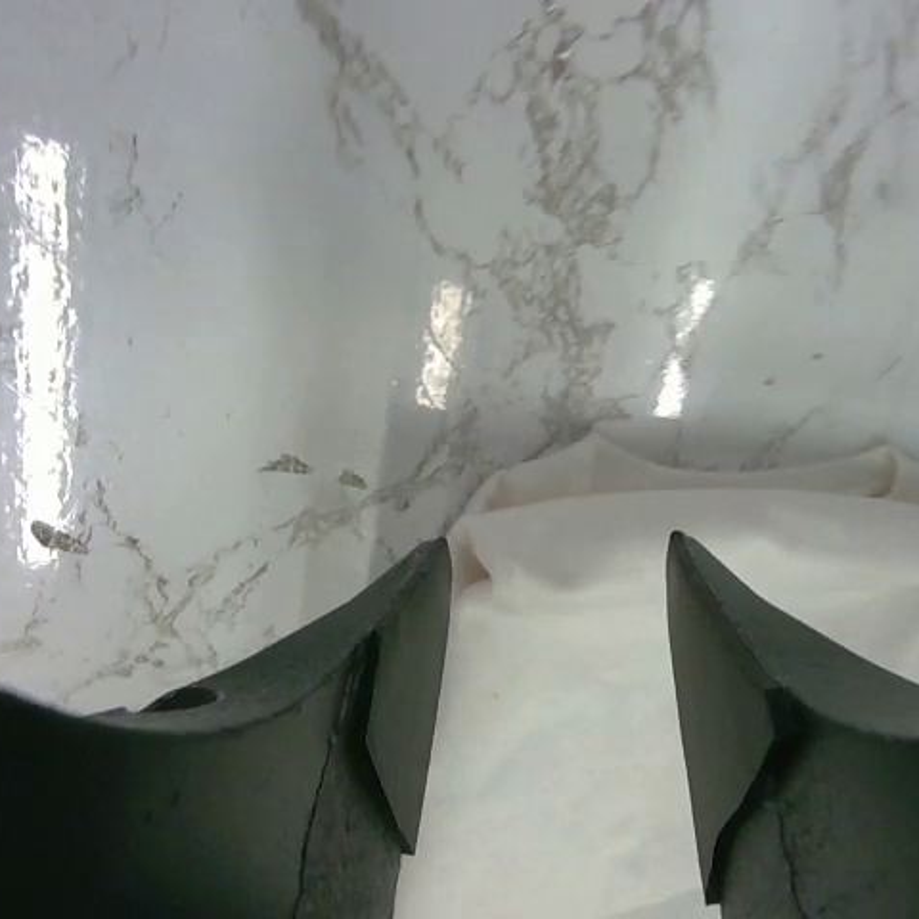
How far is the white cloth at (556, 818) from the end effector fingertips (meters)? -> ~0.175 m
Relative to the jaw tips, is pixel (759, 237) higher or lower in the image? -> higher
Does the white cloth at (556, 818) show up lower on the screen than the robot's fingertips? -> yes
